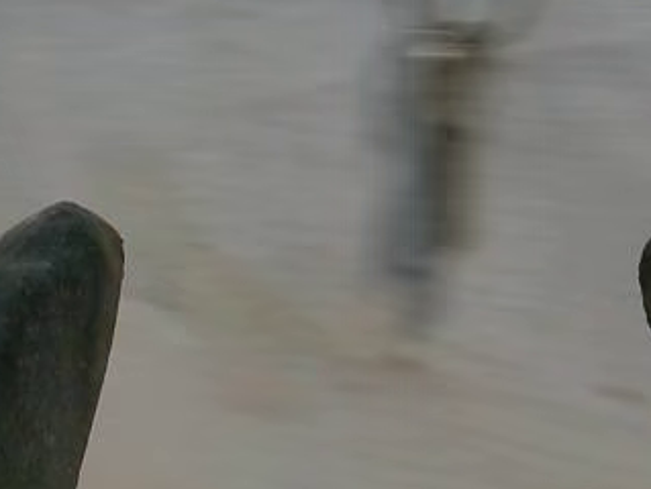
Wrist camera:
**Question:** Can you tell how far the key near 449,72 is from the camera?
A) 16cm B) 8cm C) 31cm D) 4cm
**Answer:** A) 16cm

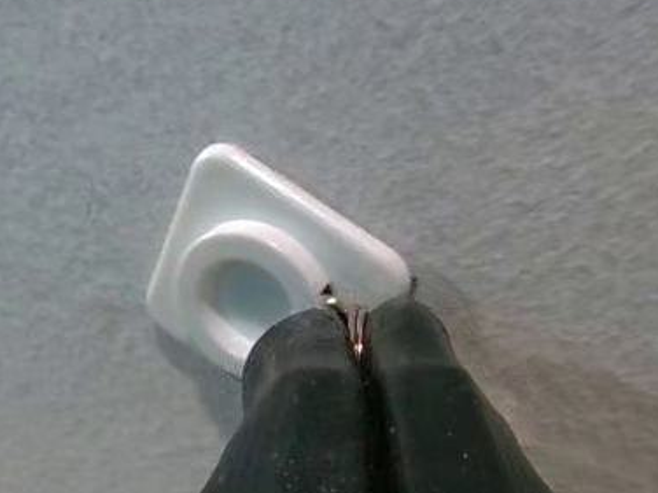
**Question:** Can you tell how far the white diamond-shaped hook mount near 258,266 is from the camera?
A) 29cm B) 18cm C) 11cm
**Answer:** C) 11cm

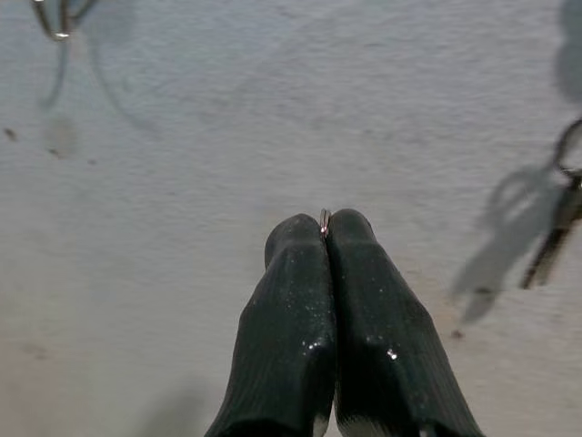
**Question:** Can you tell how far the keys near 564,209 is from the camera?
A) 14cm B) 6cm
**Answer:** A) 14cm

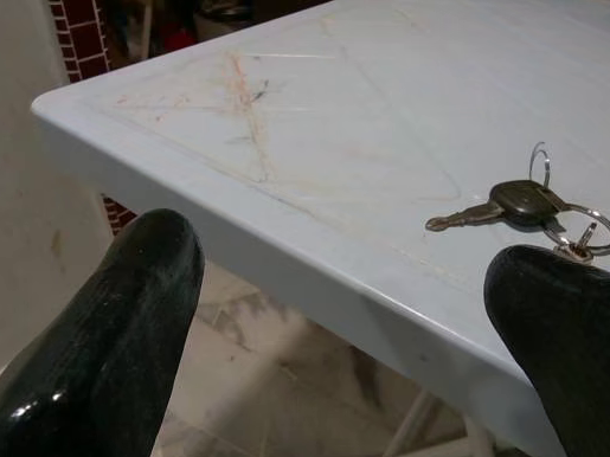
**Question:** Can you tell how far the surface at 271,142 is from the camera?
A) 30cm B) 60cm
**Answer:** A) 30cm

